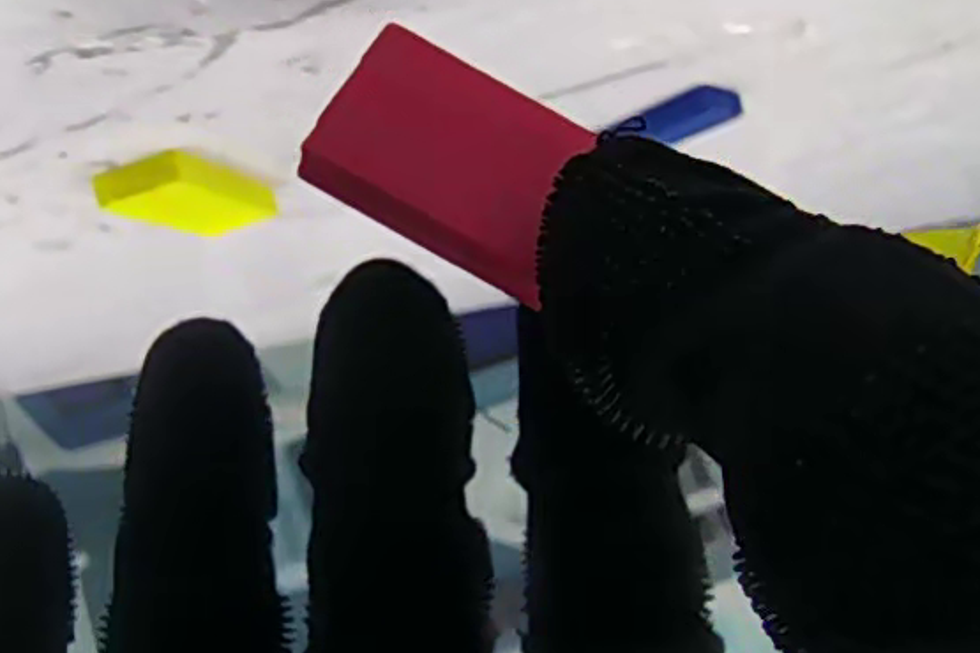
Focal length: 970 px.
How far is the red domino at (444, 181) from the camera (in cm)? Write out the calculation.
True size ≈ 2.1 cm
Edges: (412, 239), (499, 83)
Apparent size = √((499 − 412)² + (239 − 83)²) = 179 px
Depth = focal length × true size ÷ apparent size = 970 × 2.1 ÷ 179 = 11.4 cm
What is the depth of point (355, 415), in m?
0.116
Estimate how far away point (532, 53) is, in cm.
16.9
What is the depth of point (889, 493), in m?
0.062
